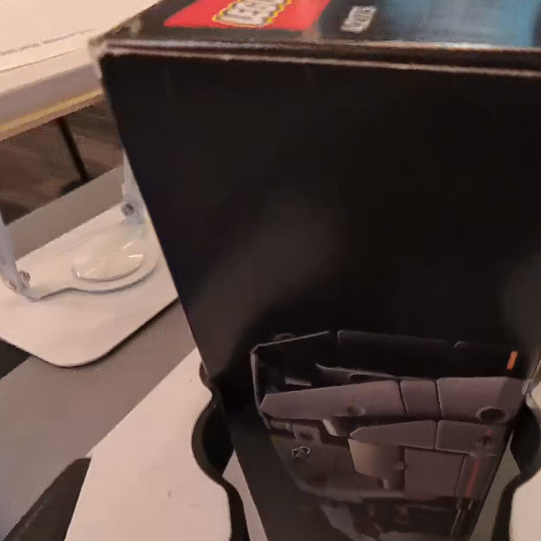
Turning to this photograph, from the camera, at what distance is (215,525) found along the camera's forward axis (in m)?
0.070

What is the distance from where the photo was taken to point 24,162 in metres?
2.497

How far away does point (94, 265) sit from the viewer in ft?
1.634

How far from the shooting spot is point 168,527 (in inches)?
2.82

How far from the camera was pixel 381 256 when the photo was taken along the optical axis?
7.3 cm

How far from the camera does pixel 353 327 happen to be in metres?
0.083

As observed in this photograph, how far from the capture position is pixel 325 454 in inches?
4.23

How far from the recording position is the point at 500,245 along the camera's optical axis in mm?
66

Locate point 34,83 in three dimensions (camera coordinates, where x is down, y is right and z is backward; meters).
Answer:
(-0.103, -0.134, -0.361)

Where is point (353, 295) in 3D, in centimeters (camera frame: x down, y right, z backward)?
(0.5, 1.4, -7.9)

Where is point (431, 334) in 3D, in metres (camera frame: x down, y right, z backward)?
(0.011, 0.028, -0.079)

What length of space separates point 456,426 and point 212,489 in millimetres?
50

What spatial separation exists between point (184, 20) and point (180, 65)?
10 millimetres

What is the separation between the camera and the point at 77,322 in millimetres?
444
